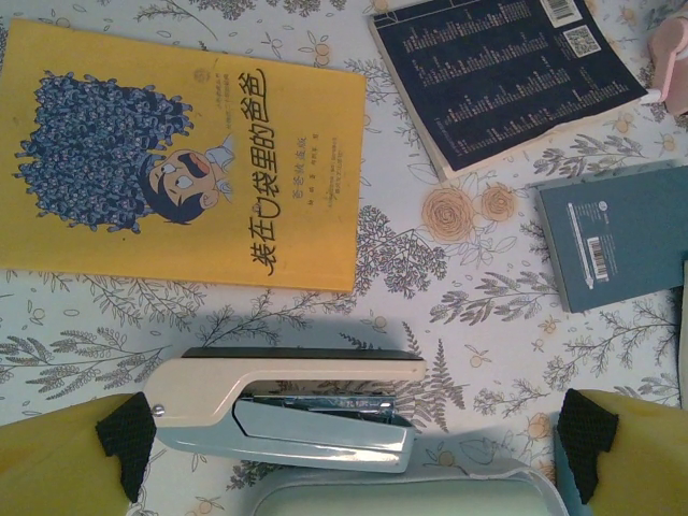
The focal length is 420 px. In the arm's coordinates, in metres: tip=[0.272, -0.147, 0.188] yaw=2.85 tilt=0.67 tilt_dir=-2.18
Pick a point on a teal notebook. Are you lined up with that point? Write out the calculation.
Teal notebook: pixel (618, 231)
Going straight down, the gripper lands at: (294, 367)
Gap right in the picture ≈ 0.243 m
Gap up in the picture ≈ 0.089 m
Picture right, in the arm's axes = (cos(yaw), sin(yaw)) = (cos(2.85), sin(2.85)) = (-0.958, 0.287)
Picture up, in the arm's axes = (-sin(yaw), cos(yaw)) = (-0.287, -0.958)
Move = gap right × picture right + gap up × picture up = 0.243 × (-0.958, 0.287) + 0.089 × (-0.287, -0.958) = (-0.258, -0.016) m
New position = tip + move = (0.272, -0.147) + (-0.258, -0.016) = (0.014, -0.163) m
Distance to move = √((-0.258)² + (-0.016)²) = 0.258 m
Lined up (within 0.02 m)? 0.258 ≥ 0.02, so no
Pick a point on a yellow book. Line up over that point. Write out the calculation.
Yellow book: pixel (183, 161)
Going straight down, the gripper lands at: (294, 367)
Gap right in the picture ≈ -0.065 m
Gap up in the picture ≈ 0.119 m
Picture right, in the arm's axes = (cos(yaw), sin(yaw)) = (cos(2.85), sin(2.85)) = (-0.958, 0.287)
Picture up, in the arm's axes = (-sin(yaw), cos(yaw)) = (-0.287, -0.958)
Move = gap right × picture right + gap up × picture up = -0.065 × (-0.958, 0.287) + 0.119 × (-0.287, -0.958) = (0.028, -0.133) m
New position = tip + move = (0.272, -0.147) + (0.028, -0.133) = (0.300, -0.280) m
Distance to move = √(0.028² + (-0.133)²) = 0.136 m
Lined up already (within 0.02 m)? 0.136 ≥ 0.02, so no
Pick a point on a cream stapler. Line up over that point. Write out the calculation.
Cream stapler: pixel (285, 414)
Going straight down, the gripper lands at: (294, 367)
Gap right in the picture ≈ -0.004 m
Gap up in the picture ≈ -0.025 m
Picture right, in the arm's axes = (cos(yaw), sin(yaw)) = (cos(2.85), sin(2.85)) = (-0.958, 0.287)
Picture up, in the arm's axes = (-sin(yaw), cos(yaw)) = (-0.287, -0.958)
Move = gap right × picture right + gap up × picture up = -0.004 × (-0.958, 0.287) + (-0.025) × (-0.287, -0.958) = (0.011, 0.023) m
New position = tip + move = (0.272, -0.147) + (0.011, 0.023) = (0.283, -0.124) m
Distance to move = √(0.011² + 0.023²) = 0.025 m
Lined up already (within 0.02 m)? 0.025 ≥ 0.02, so no
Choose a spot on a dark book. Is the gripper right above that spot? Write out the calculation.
Dark book: pixel (505, 75)
Going straight down, the gripper lands at: (294, 367)
Gap right in the picture ≈ 0.158 m
Gap up in the picture ≈ 0.205 m
Picture right, in the arm's axes = (cos(yaw), sin(yaw)) = (cos(2.85), sin(2.85)) = (-0.958, 0.287)
Picture up, in the arm's axes = (-sin(yaw), cos(yaw)) = (-0.287, -0.958)
Move = gap right × picture right + gap up × picture up = 0.158 × (-0.958, 0.287) + 0.205 × (-0.287, -0.958) = (-0.210, -0.151) m
New position = tip + move = (0.272, -0.147) + (-0.210, -0.151) = (0.062, -0.298) m
Distance to move = √((-0.210)² + (-0.151)²) = 0.259 m
Lined up (within 0.02 m)? 0.259 ≥ 0.02, so no
